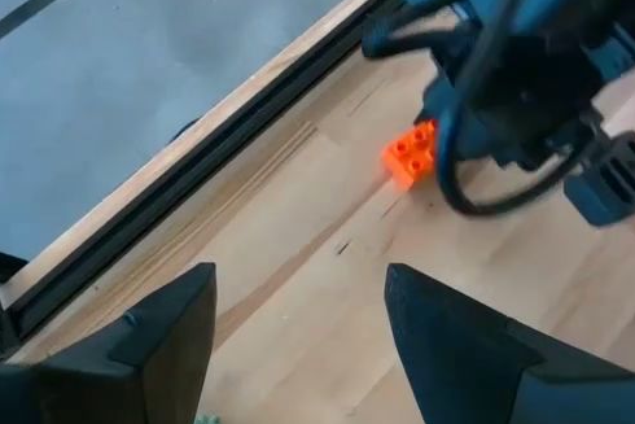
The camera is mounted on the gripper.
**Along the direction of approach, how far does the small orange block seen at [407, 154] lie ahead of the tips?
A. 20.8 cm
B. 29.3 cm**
A.

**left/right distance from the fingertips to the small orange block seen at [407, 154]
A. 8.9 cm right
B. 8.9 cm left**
A.

